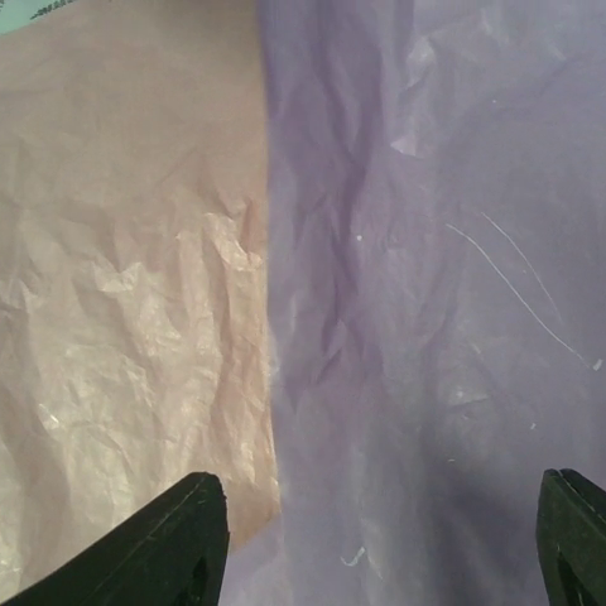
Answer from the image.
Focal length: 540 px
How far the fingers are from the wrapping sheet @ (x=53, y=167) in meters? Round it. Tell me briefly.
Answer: 0.23 metres, roughly.
